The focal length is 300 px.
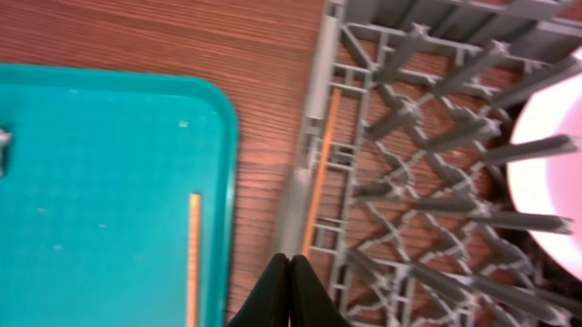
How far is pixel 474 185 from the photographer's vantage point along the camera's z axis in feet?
0.85

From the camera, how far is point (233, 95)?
0.28 meters

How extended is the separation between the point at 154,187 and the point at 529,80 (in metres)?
0.31

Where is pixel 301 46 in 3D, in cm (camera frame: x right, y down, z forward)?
(1.3, -11.2, 28.4)

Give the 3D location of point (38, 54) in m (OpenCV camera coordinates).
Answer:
(-0.238, -0.102, 0.278)

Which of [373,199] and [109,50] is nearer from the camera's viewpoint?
[373,199]

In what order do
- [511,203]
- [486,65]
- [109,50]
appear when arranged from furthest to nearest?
[109,50] → [511,203] → [486,65]

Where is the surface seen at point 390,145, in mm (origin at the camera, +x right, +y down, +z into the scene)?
(92, -15, 266)

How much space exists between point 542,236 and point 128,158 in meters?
0.33

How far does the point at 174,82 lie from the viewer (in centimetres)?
26.3

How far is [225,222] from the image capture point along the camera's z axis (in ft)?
0.81

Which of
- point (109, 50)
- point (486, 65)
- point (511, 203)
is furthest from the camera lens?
point (109, 50)

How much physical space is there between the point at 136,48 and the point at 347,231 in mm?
261

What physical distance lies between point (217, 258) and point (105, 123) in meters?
0.16

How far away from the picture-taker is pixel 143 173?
0.26 metres

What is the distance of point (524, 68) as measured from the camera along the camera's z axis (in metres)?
0.26

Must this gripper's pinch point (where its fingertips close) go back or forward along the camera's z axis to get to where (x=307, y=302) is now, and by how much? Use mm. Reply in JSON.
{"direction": "back", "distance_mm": 32}

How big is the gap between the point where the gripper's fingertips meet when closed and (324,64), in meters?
0.12

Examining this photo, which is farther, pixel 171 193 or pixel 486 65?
pixel 171 193

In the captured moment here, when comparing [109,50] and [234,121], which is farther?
[109,50]

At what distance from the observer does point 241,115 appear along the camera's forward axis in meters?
0.27

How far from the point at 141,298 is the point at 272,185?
5.83 inches

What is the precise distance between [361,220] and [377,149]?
0.212ft

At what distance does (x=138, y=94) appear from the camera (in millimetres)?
273

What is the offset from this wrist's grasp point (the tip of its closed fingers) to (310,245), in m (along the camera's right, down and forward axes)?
(0.018, 0.034, 0.148)

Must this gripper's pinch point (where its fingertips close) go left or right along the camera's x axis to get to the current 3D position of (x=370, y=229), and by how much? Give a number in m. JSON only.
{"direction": "right", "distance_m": 0.071}

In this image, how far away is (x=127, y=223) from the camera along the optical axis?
25.9 centimetres
